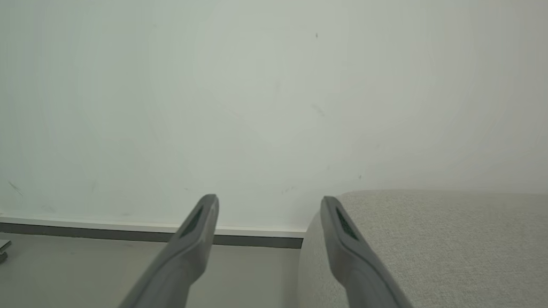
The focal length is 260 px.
<question>camera to pixel [133, 89] distance pls
I need it in millimetres. Digits only.</question>
<answer>651</answer>
<question>Where along the depth axis is pixel [167, 104], counting from the camera? I need it in millimetres. Digits only.</question>
<answer>661</answer>
<question>Find the distance between pixel [11, 8] and the camera. I need it in millimetres. Digits only.</question>
<answer>598</answer>
<question>What's the distance to pixel [360, 188] from the camera position? I need it in millimetres. Digits only.</question>
<answer>718</answer>
<question>Guess how far pixel [181, 161] is from the lens. I need it in millimetres. Digits only.</question>
<answer>711</answer>
<question>distance camera pixel [292, 98]
I need it in millimetres. Digits only.</question>
<answer>644</answer>
<question>Say how far pixel [11, 8] is from pixel [133, 89]. I need it in millimetres. Digits only.</question>
<answer>324</answer>
